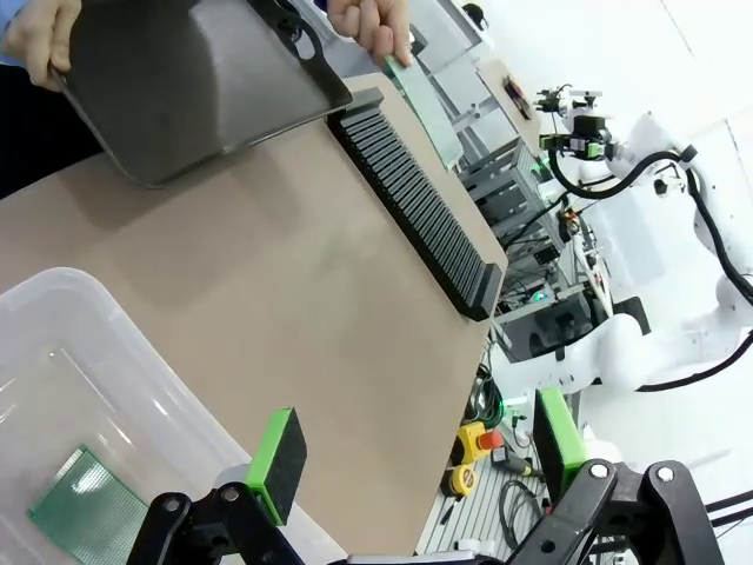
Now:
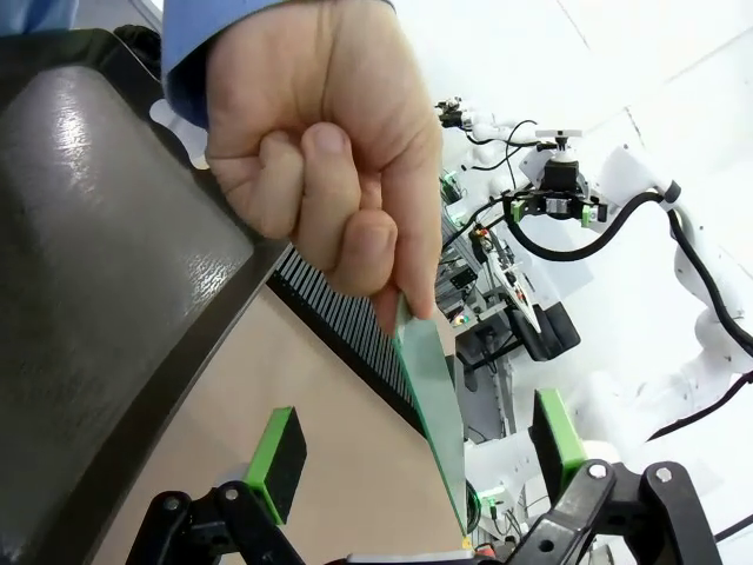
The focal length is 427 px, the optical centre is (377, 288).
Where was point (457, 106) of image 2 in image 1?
[556, 94]
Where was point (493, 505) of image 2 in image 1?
[516, 416]
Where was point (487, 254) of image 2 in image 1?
[571, 236]
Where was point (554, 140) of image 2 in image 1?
[584, 99]
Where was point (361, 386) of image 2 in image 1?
[412, 250]
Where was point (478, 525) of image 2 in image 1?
[498, 427]
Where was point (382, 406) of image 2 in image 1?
[426, 270]
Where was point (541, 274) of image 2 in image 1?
[619, 261]
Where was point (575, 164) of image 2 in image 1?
[599, 118]
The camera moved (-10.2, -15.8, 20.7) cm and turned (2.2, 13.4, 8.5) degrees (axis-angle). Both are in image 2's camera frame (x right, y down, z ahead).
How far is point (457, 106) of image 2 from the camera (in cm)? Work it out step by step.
In image 1: (556, 94)
Lens distortion: too large to triangulate
Depth ≈ 237.0 cm
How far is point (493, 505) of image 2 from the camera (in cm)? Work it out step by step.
In image 1: (516, 416)
Lens distortion: too large to triangulate
Depth ≈ 84.2 cm
